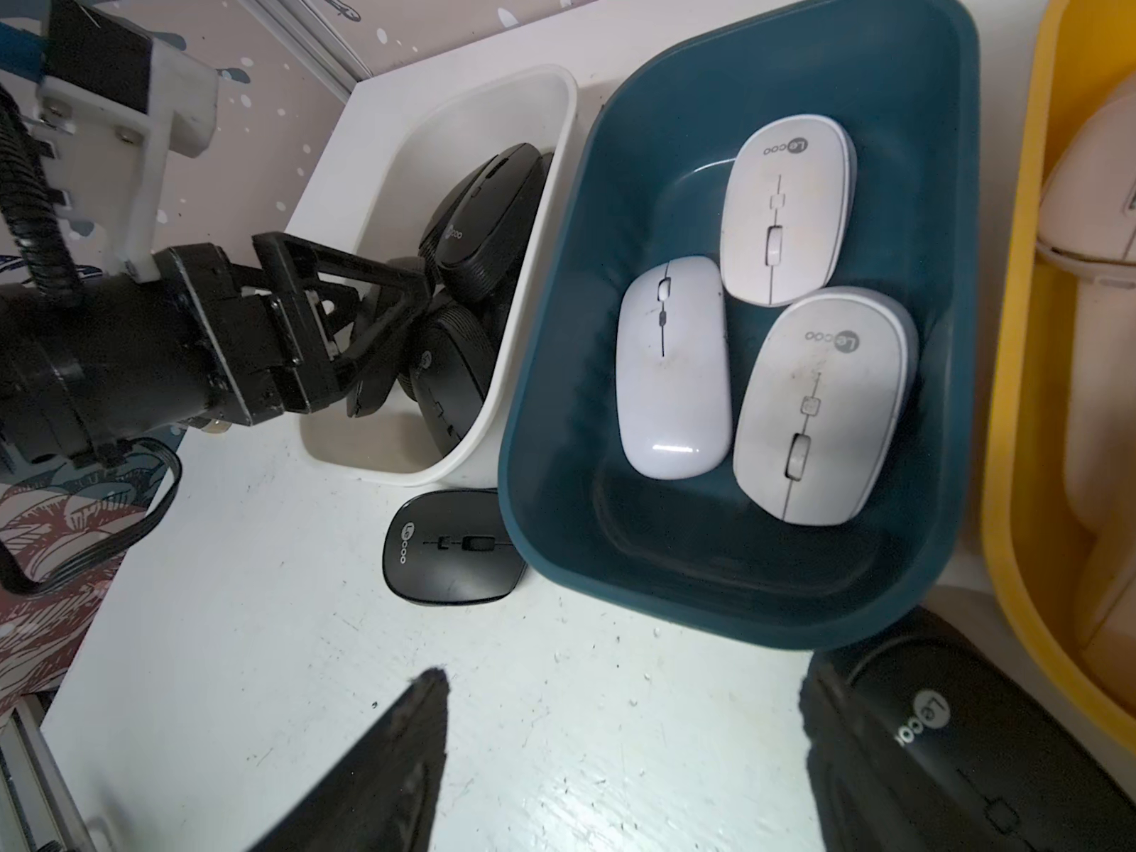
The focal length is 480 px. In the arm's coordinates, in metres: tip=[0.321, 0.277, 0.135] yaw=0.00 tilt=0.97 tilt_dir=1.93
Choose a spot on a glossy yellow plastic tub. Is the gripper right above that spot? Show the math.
Glossy yellow plastic tub: pixel (1011, 413)
Where the gripper would land: (765, 673)
Gap right in the image ≈ 0.087 m
Gap up in the image ≈ 0.062 m
Image right, in the arm's axes = (cos(yaw), sin(yaw)) = (cos(0.00), sin(0.00)) = (1.000, 0.000)
Image up, in the arm's axes = (-sin(yaw), cos(yaw)) = (0.000, 1.000)
Move = gap right × image right + gap up × image up = 0.087 × (1.000, 0.000) + 0.062 × (0.000, 1.000) = (0.087, 0.062) m
New position = tip + move = (0.321, 0.277) + (0.087, 0.062) = (0.408, 0.339) m
Distance to move = √(0.087² + 0.062²) = 0.107 m
Lined up (within 0.02 m)? 0.107 ≥ 0.02, so no
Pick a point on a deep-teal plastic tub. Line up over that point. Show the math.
Deep-teal plastic tub: pixel (560, 456)
Where the gripper would land: (765, 673)
Gap right in the image ≈ -0.077 m
Gap up in the image ≈ 0.085 m
Image right, in the arm's axes = (cos(yaw), sin(yaw)) = (cos(0.00), sin(0.00)) = (1.000, 0.000)
Image up, in the arm's axes = (-sin(yaw), cos(yaw)) = (0.000, 1.000)
Move = gap right × image right + gap up × image up = -0.077 × (1.000, 0.000) + 0.085 × (0.000, 1.000) = (-0.077, 0.085) m
New position = tip + move = (0.321, 0.277) + (-0.077, 0.085) = (0.244, 0.362) m
Distance to move = √((-0.077)² + 0.085²) = 0.115 m
Lined up to begin with (within 0.02 m)? 0.115 ≥ 0.02, so no
